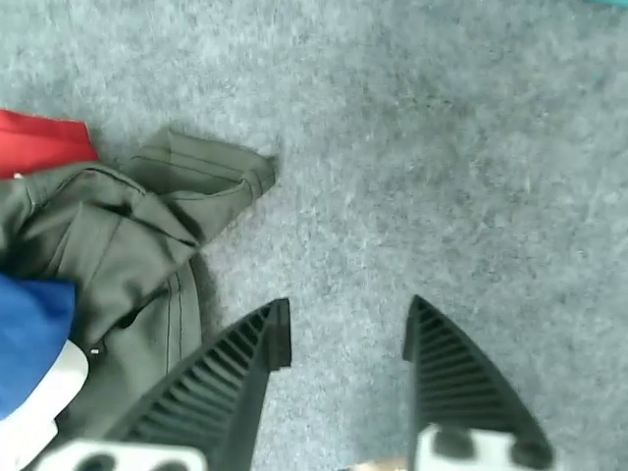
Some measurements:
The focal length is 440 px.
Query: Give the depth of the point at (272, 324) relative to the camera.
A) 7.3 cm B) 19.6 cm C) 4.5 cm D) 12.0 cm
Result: D
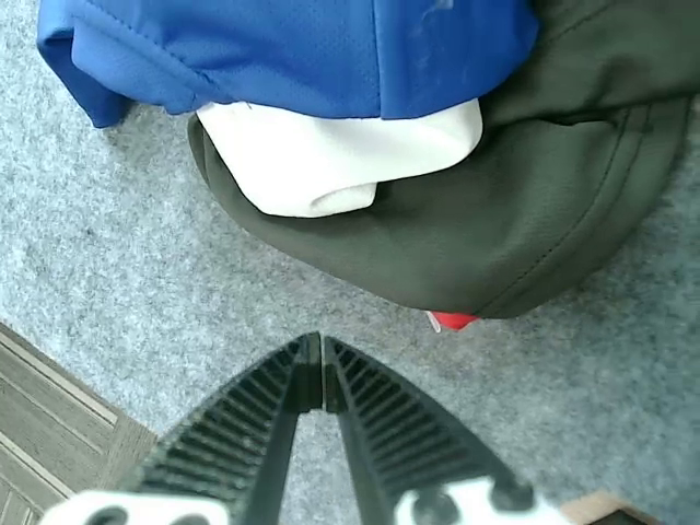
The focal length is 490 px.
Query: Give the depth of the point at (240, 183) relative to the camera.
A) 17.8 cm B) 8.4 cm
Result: A
